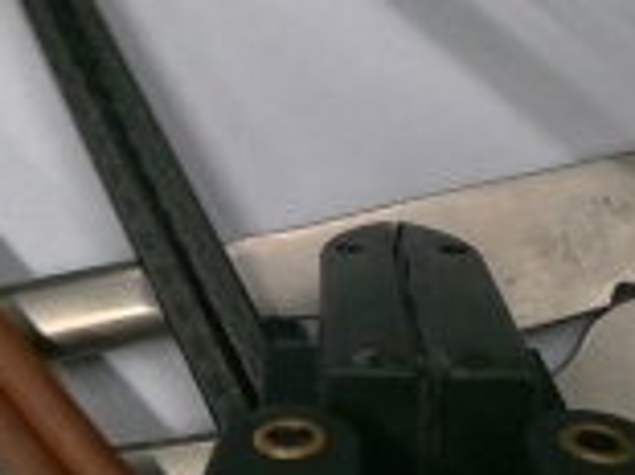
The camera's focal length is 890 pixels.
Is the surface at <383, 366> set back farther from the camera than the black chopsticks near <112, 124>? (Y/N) N
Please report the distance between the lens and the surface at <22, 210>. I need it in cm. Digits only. 12.1
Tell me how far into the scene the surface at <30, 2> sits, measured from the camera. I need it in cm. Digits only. 12.8
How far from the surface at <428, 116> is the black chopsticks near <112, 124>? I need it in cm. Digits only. 4.4
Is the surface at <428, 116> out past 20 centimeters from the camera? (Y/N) N
